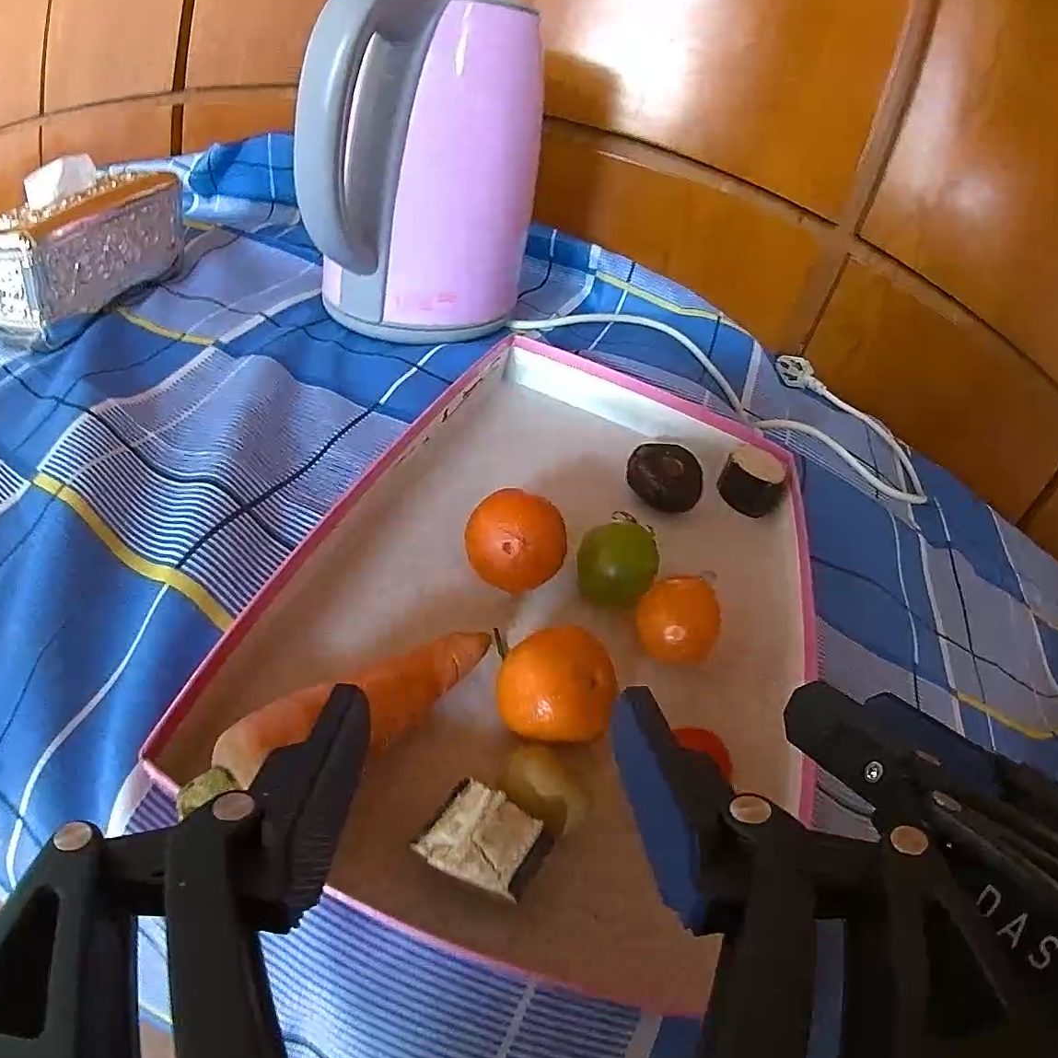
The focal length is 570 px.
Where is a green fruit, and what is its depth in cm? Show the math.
Location: (616, 563)
Opposite edges: (591, 601), (640, 523)
Span in the image = sqrt((640 - 591)**2 + (601 - 523)**2) = 92 px
Actual span ~ 3.7 cm
Distance from the camera = focal length * actual span / span in the image = 570 * 3.7 / 92 = 22.9 cm
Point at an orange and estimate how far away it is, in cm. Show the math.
Location: (554, 685)
Opposite edges: (495, 686), (617, 682)
Span in the image = sqrt((617 - 495)**2 + (686 - 682)**2) = 122 px
Actual span ~ 3.8 cm
Distance from the camera = focal length * actual span / span in the image = 570 * 3.8 / 122 = 17.8 cm
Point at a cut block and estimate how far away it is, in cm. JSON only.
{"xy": [485, 837], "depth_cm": 12.9}
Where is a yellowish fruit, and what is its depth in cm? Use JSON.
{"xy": [545, 786], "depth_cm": 14.6}
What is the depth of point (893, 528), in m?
0.34
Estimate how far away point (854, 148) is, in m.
0.32
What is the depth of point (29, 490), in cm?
20.9
